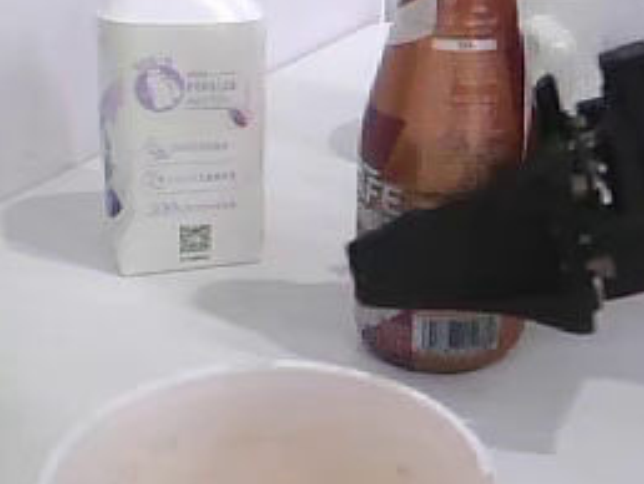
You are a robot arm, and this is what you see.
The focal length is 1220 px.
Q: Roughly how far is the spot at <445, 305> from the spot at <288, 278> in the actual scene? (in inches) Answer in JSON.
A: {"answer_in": 3.9}
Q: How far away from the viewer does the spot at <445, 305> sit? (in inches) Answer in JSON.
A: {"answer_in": 14.4}
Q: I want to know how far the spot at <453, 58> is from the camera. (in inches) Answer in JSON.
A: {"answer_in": 14.0}
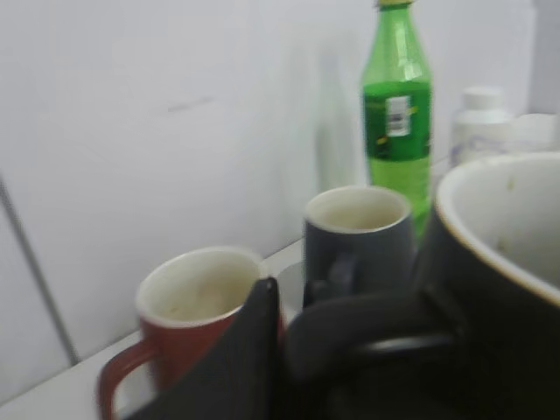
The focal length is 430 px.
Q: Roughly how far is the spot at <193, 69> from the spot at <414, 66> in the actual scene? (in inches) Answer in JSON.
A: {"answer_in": 7.1}
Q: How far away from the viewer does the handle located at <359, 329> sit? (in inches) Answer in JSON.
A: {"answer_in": 2.8}
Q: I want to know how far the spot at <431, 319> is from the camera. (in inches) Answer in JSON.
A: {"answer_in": 2.8}
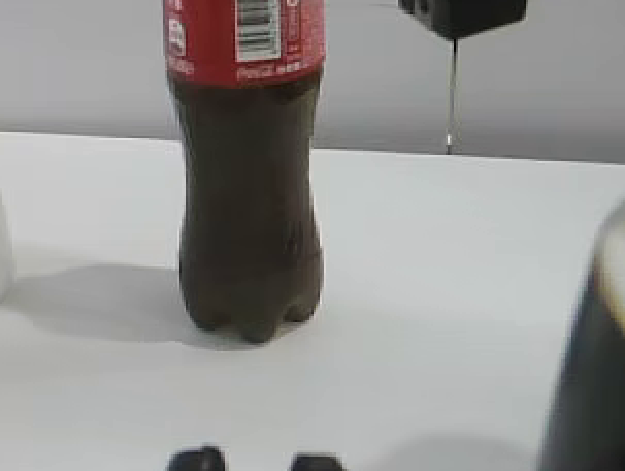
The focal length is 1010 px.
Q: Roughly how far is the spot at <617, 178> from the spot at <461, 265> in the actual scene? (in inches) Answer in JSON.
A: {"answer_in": 5.7}
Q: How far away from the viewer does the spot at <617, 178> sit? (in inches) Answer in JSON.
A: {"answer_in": 23.1}
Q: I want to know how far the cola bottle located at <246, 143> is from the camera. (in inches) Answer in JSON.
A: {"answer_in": 15.4}
